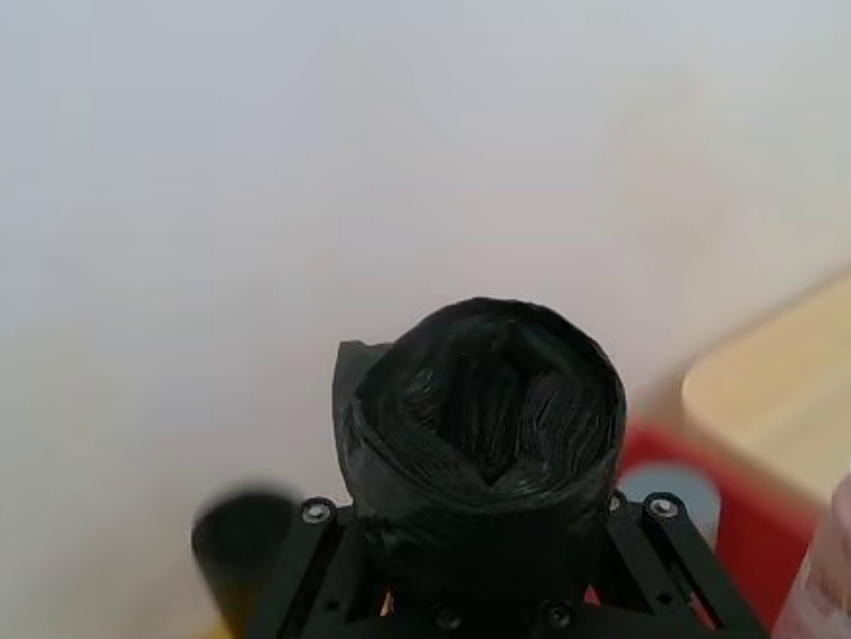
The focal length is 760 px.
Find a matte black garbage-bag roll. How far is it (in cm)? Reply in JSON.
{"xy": [481, 417], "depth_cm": 13.5}
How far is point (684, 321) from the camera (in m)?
0.457
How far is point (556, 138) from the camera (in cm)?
34.5
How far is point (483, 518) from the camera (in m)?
0.114
